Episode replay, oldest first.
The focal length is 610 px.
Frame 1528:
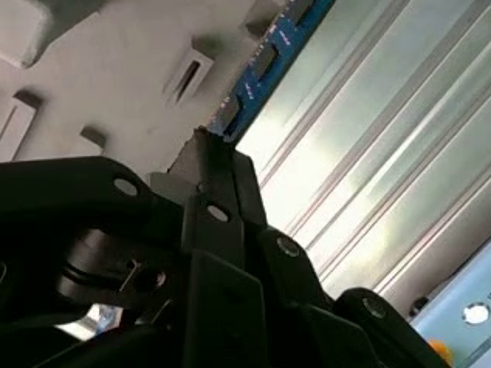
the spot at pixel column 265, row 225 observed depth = 137 mm
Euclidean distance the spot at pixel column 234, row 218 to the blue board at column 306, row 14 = 71 mm
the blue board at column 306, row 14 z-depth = 173 mm
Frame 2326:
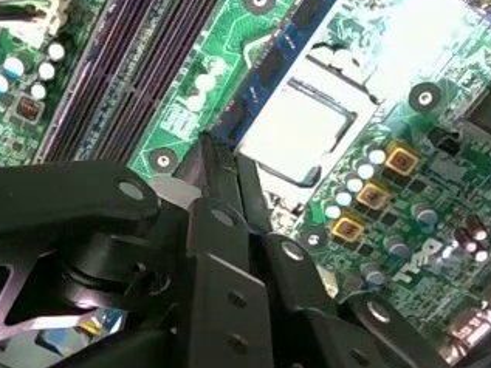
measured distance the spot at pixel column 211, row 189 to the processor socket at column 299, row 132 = 110 mm
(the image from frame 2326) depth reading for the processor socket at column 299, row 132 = 247 mm
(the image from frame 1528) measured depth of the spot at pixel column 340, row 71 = 388 mm
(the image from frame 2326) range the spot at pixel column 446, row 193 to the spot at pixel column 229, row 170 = 141 mm
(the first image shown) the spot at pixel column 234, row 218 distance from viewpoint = 130 mm
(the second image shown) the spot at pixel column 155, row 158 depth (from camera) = 256 mm
